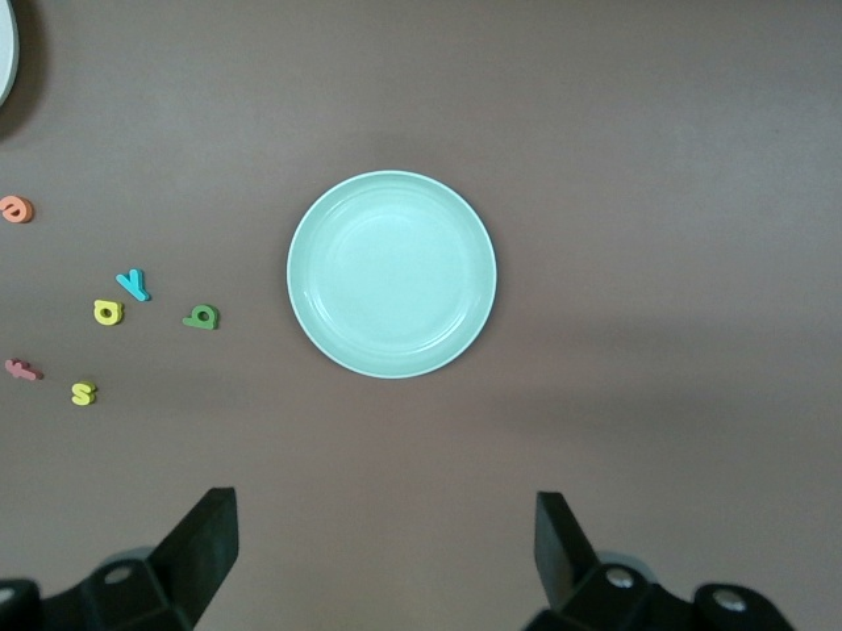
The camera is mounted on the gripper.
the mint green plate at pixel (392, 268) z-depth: 50.3 centimetres.
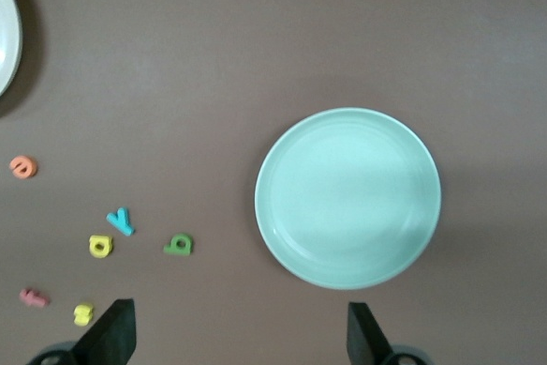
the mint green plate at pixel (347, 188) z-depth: 40.9 centimetres.
